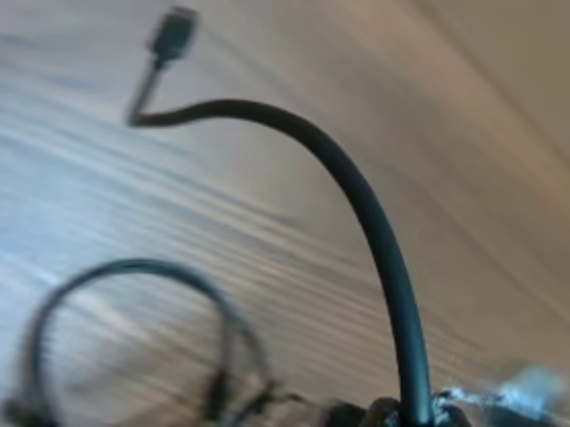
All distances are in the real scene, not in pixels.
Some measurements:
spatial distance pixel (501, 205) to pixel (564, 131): 4.6 inches.
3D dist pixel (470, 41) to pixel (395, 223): 8.1 inches.
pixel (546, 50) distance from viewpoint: 24.0 inches.
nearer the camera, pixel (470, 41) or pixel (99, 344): Pixel (99, 344).
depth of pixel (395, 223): 24.4 inches.
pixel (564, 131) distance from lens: 28.0 inches.
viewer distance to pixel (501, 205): 27.6 inches.
